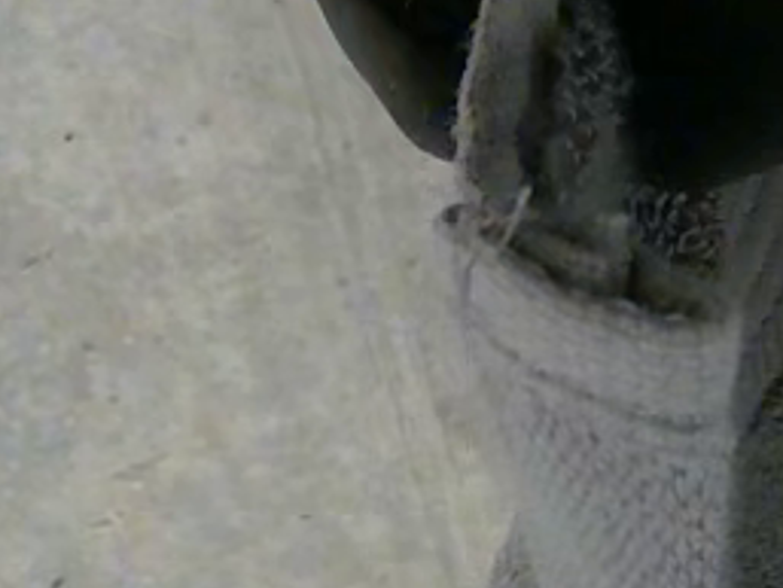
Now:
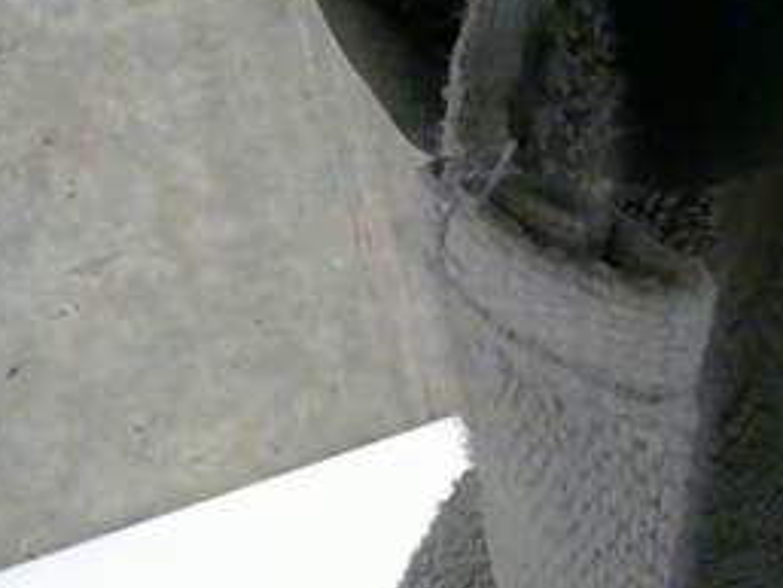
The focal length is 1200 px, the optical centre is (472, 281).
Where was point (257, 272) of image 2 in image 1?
[301, 465]
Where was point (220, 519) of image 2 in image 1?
out of view
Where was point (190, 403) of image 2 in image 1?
out of view
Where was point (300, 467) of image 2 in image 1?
out of view
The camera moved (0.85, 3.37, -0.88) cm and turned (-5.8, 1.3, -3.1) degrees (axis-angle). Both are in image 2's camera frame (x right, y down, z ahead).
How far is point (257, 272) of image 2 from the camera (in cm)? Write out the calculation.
Match in image 1: (301, 465)
Lens distortion: small
Corrected for the turn = (301, 465) rotated by (5.8, -1.3, 3.1) degrees = (269, 332)
Shift in y = 332 - 272 = 60 px
Pixels from centre = 332 - 281 = 51 px
Depth = (focal length × move down - pixels from centre × move ahead) / shift = (1200 × 3.37 - 51 × (-0.88)) / 60 = (4044 - (-44.88)) / 60 = 4088.88 / 60 = 68.1 cm
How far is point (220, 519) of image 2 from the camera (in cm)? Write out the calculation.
Match in image 1: out of view, so can't triangulate
Depth ≈ 63.0 cm
